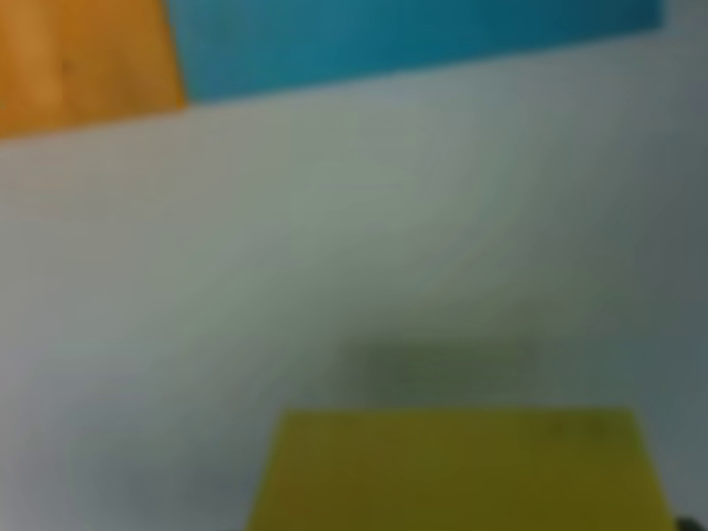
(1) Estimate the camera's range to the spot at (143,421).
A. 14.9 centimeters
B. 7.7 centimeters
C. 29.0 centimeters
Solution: A.
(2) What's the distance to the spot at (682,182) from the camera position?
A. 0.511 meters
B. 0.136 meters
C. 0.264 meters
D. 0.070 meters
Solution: B.
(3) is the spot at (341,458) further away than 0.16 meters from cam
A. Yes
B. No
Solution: B.
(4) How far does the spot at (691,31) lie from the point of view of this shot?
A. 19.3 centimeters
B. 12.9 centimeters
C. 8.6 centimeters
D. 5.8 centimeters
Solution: B.
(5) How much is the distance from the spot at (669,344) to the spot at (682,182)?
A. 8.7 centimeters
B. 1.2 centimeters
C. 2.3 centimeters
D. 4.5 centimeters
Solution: C.
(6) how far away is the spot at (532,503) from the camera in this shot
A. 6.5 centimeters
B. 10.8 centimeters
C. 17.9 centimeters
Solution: B.
